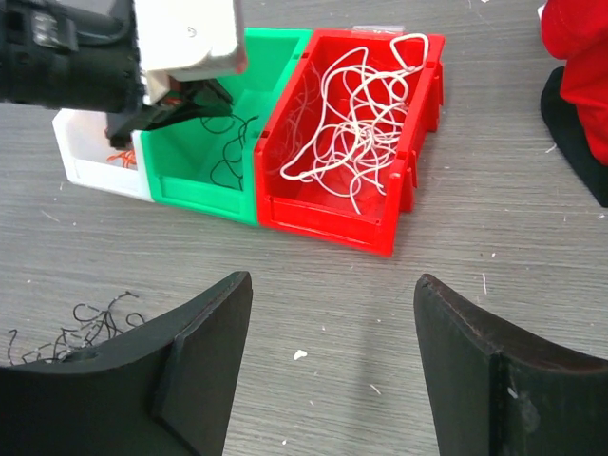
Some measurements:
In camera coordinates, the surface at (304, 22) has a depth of 514 mm.
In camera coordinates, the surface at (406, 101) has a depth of 350 mm.
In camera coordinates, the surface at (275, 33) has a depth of 392 mm.
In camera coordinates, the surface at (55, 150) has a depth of 546 mm.
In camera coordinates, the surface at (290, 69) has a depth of 362 mm.
